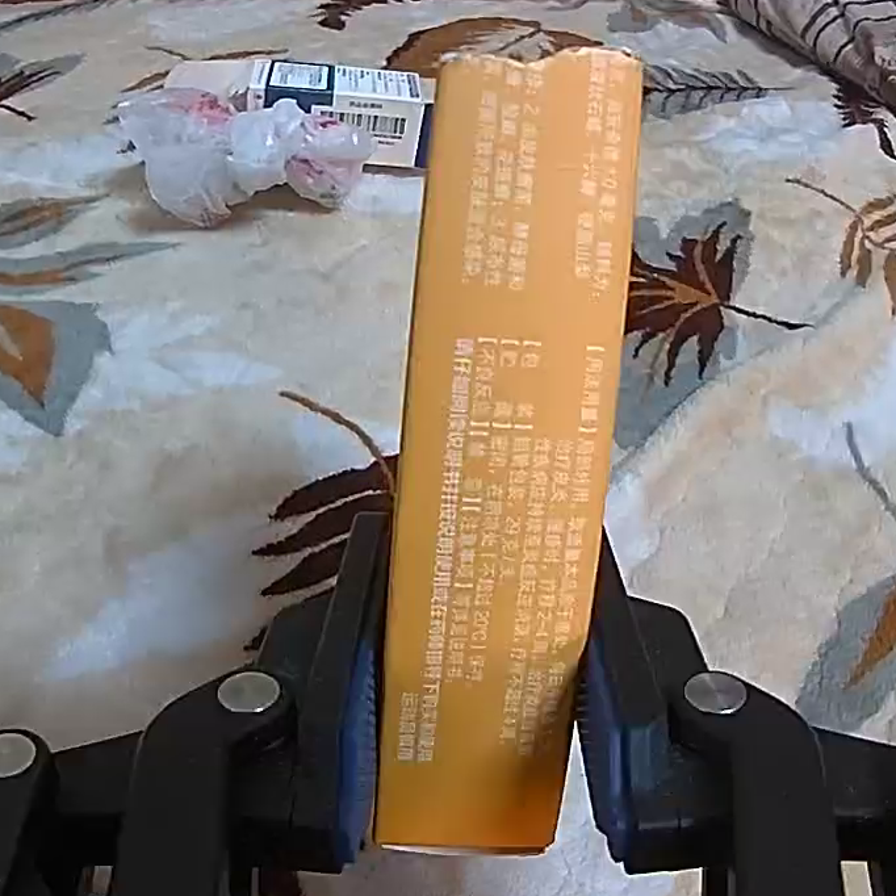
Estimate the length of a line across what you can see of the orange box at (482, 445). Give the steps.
Physical size: about 2.3 cm
Opposite edges: (402, 437), (610, 458)
Size in the image = sqrt((610 - 402)^2 + (458 - 437)^2) = 209 px
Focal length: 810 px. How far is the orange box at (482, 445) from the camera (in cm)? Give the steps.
Depth = focal length * physical size / size in the image = 810 * 2.3 / 209 = 8.9 cm
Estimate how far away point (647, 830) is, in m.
0.061
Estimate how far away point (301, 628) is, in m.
0.088
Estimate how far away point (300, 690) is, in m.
0.076
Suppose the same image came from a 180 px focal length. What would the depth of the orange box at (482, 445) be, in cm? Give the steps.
Depth = focal length * physical size / size in the image = 180 * 2.3 / 209 = 2.0 cm
